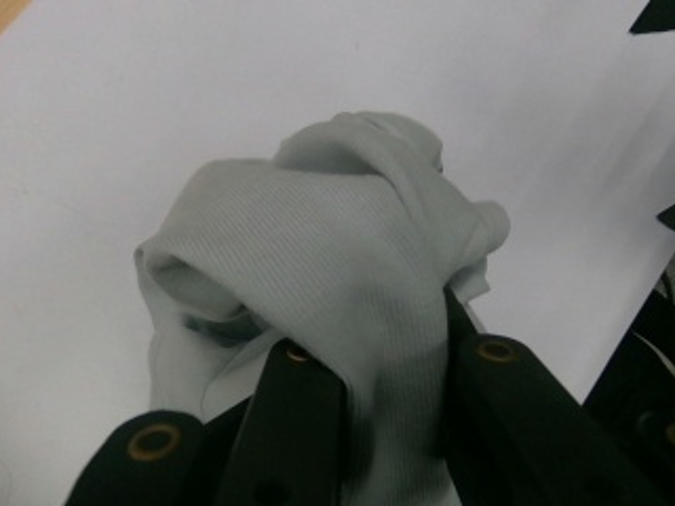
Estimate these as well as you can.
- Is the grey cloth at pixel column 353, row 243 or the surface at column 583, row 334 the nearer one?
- Going with the grey cloth at pixel column 353, row 243.
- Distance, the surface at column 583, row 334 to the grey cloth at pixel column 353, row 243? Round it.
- Around 30 cm, point to point.
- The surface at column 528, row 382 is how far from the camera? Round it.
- 7 cm.
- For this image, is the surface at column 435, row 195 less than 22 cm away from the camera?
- Yes.
